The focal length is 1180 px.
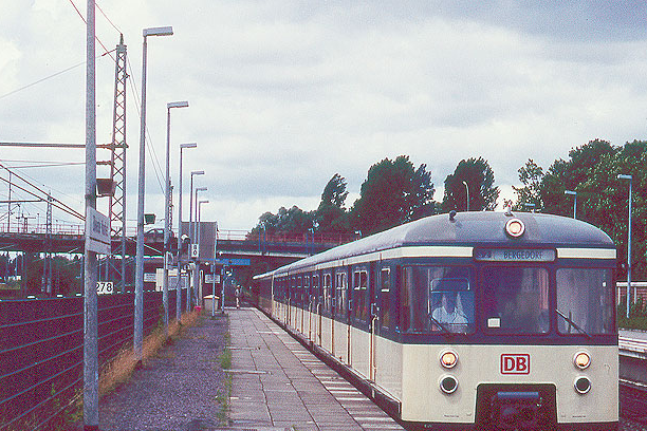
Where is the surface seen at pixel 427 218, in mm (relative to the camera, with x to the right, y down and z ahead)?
(1234, 32, 14005)

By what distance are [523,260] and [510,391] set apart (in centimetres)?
141

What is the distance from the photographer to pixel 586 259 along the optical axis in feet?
41.3

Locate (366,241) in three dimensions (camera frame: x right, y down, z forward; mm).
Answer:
(674, 407, 18622)

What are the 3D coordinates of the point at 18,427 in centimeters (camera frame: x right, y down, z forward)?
(-287, 200, 1132)

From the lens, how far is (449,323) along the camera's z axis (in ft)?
41.1

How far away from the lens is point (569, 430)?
12.2 metres

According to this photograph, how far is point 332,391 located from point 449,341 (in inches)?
317

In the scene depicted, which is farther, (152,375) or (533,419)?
(152,375)

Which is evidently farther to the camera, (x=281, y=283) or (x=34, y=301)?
(x=281, y=283)

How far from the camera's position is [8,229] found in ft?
199

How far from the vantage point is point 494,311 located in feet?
41.1

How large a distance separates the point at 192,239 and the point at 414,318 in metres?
44.6

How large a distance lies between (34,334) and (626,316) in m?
43.9

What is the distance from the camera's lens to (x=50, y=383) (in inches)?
524

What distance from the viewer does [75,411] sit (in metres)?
14.5

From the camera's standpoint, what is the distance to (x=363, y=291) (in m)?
17.6

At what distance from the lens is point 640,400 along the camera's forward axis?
2317cm

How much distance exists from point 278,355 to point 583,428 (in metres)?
18.9

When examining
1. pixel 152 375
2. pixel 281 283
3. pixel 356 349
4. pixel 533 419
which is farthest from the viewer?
pixel 281 283

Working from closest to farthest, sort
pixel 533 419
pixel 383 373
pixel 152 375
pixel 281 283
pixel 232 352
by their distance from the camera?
1. pixel 533 419
2. pixel 383 373
3. pixel 152 375
4. pixel 232 352
5. pixel 281 283

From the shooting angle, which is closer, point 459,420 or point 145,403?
point 459,420

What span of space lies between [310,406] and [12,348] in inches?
277
